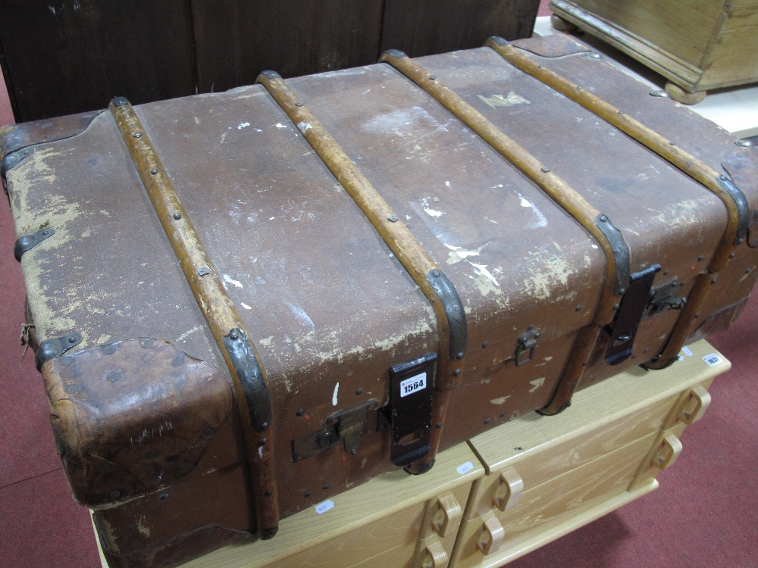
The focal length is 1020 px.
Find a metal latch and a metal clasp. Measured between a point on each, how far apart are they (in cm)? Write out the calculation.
Metal latch: at (410, 409), depth ~ 109.8 cm
Metal clasp: at (629, 315), depth ~ 120.7 cm
Gap in the image plane ~ 27.9 cm
Depth gap = 120.7 - 109.8 = 10.9 cm
Total distance = sqrt(gap in the image plane**2 + depth gap**2) = sqrt(27.9**2 + 10.9**2) = 30.0 cm
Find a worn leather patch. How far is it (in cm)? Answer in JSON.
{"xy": [135, 416], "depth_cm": 94.0}
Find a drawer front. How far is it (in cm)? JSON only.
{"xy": [573, 453], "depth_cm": 136.2}
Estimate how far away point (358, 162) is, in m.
1.225
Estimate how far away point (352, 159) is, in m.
1.228
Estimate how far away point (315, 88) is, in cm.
134.9
